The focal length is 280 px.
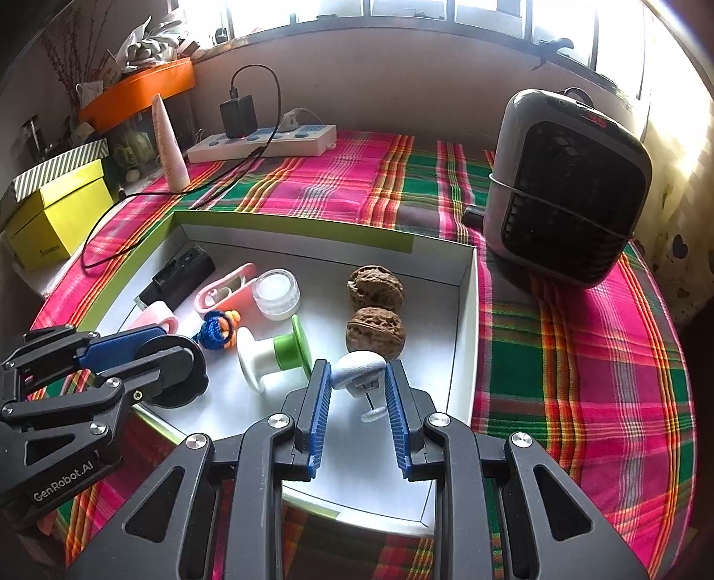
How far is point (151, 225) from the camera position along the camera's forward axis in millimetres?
251

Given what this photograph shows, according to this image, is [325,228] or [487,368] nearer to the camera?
[487,368]

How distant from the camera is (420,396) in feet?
0.304

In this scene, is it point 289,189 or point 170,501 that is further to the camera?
point 289,189

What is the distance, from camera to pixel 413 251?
0.535 ft

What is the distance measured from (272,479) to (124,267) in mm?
198

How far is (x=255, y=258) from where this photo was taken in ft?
0.643

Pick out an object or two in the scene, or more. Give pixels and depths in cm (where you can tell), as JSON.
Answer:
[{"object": "yellow box", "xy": [57, 214]}, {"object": "heater", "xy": [567, 188], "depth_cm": 12.0}]

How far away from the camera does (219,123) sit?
1.481 feet

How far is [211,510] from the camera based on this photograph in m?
0.050

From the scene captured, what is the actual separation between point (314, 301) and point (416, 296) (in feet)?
0.208

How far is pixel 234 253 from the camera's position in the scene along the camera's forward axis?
200 mm

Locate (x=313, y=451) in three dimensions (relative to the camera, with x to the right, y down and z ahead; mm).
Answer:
(-12, 45, 71)

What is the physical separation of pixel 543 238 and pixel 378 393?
0.147 m

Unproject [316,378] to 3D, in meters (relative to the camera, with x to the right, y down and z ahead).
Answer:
(-0.015, 0.031, 0.104)

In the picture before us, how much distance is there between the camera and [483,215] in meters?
0.217

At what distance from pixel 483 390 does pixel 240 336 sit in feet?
0.415

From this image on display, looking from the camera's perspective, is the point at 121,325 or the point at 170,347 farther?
the point at 121,325
